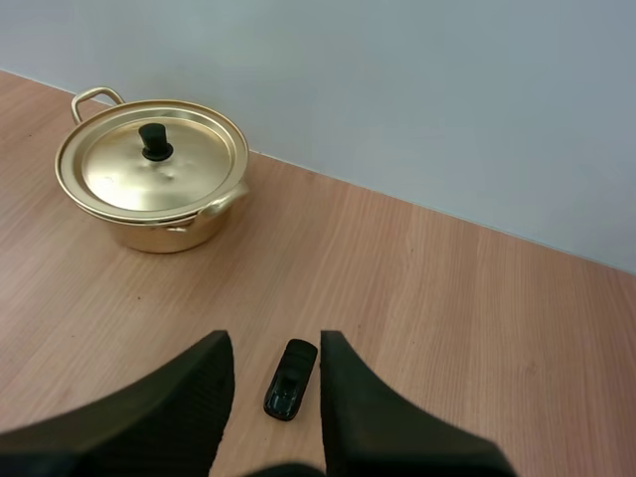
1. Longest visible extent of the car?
6.5 cm
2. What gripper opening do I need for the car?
2.7 cm
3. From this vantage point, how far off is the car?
30.7 cm
